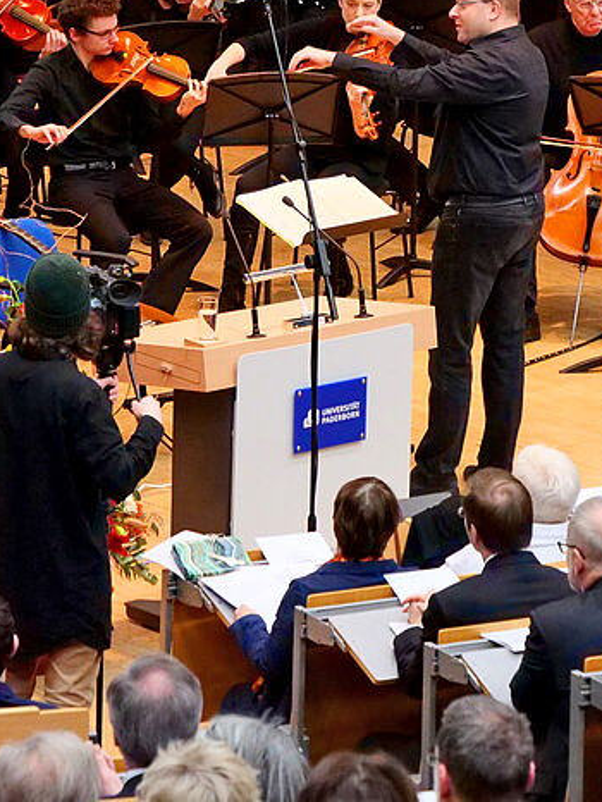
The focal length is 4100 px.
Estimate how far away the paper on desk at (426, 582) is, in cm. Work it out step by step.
Edge pixels: (391, 589), (454, 573)
Actual size ≈ 15.1 cm
Size in pixels = sqrt((454 - 391)^2 + (589 - 573)^2) = 65 px
Depth = focal length * actual size / size in pixels = 4100 * 15.1 / 65 = 952.5 cm
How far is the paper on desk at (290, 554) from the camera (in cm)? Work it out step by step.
Edge pixels: (263, 558), (333, 550)
Actual size ≈ 18.1 cm
Size in pixels = sqrt((333 - 263)^2 + (558 - 550)^2) = 70 px
Depth = focal length * actual size / size in pixels = 4100 * 18.1 / 70 = 1060.1 cm
